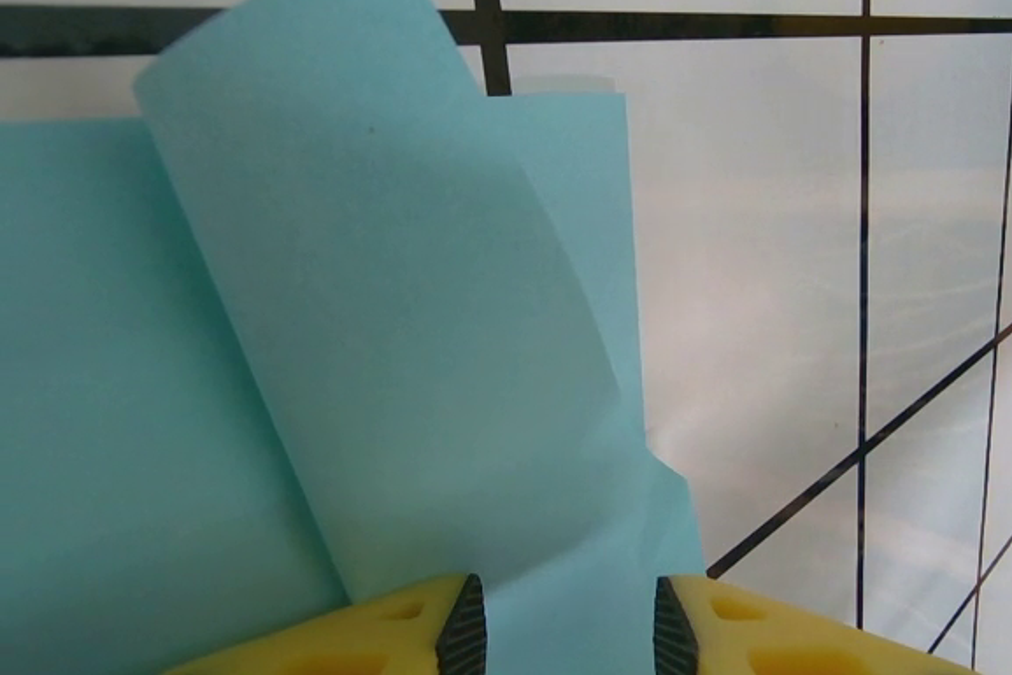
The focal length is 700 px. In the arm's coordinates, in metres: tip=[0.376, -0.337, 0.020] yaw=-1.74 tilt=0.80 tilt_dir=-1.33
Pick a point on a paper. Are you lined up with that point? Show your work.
Paper: pixel (404, 332)
Spot straight below the gripper: (528, 583)
Error right in the picture ≈ -0.019 m
Error up in the picture ≈ 0.038 m
Picture right, in the arm's axes = (cos(yaw), sin(yaw)) = (cos(-1.74), sin(-1.74)) = (-0.168, -0.986)
Picture up, in the arm's axes = (-sin(yaw), cos(yaw)) = (0.986, -0.168)
Move = error right * picture right + error up * picture up = -0.019 * (-0.168, -0.986) + 0.038 * (0.986, -0.168) = (0.041, 0.012) m
Target = tip + move = (0.376, -0.337) + (0.041, 0.012) = (0.417, -0.325) m
Length of the move = sqrt(0.041^2 + 0.012^2) = 0.043 m
Lined up (within 0.02 m)? 0.043 >= 0.02, so no
